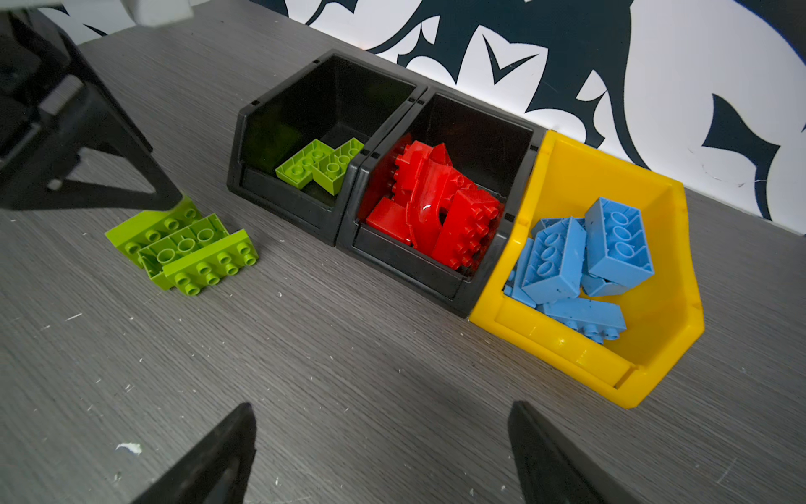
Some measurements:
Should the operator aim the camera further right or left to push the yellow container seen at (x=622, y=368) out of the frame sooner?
left
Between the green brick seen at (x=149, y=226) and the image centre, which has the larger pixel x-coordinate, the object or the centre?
the centre
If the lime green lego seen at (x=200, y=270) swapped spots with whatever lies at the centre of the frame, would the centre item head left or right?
left
